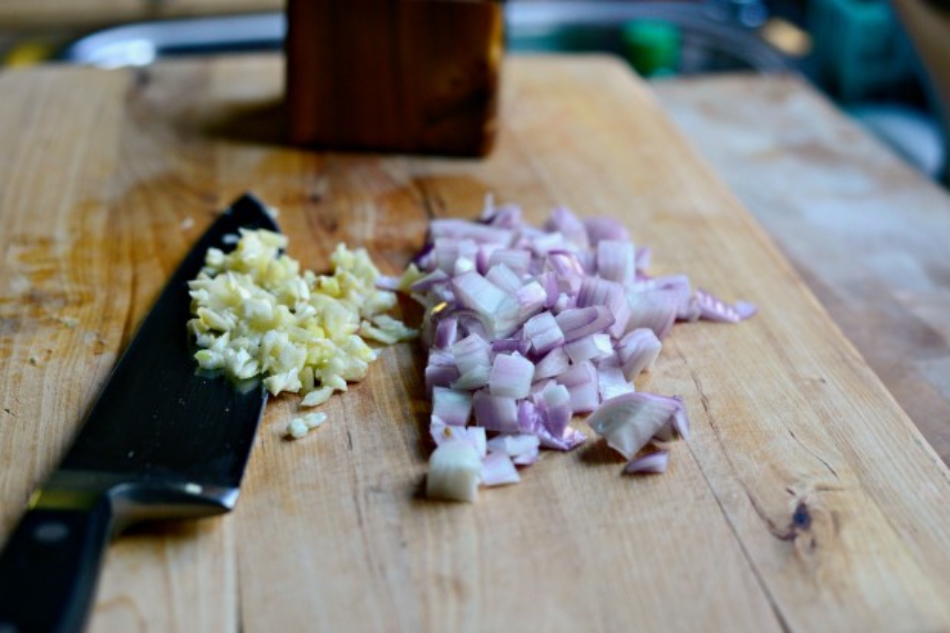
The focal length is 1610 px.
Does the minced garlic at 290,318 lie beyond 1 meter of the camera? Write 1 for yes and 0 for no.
0

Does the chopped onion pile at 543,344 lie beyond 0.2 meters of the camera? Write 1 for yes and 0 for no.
1

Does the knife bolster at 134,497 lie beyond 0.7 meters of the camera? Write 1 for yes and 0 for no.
0

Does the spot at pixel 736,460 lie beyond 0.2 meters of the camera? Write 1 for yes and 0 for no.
1

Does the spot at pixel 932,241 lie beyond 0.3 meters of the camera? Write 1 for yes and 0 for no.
1

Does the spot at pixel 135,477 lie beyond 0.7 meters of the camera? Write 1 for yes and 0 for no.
0

